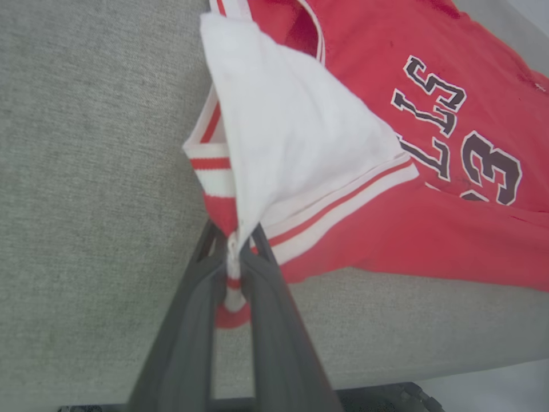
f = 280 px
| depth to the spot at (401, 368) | 20.7 cm |
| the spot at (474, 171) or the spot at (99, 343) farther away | the spot at (474, 171) |
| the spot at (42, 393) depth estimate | 10.8 cm |
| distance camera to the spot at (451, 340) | 23.2 cm |
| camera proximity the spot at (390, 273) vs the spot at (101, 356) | the spot at (101, 356) |
